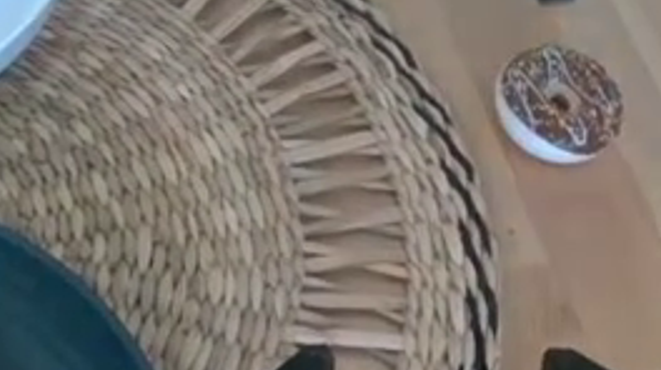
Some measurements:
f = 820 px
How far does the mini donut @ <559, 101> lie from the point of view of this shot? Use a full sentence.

From the viewpoint of this photo, the mini donut @ <559, 101> is 30.6 cm away.

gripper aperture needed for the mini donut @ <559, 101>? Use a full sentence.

The estimated width of the mini donut @ <559, 101> is 5.0 cm.

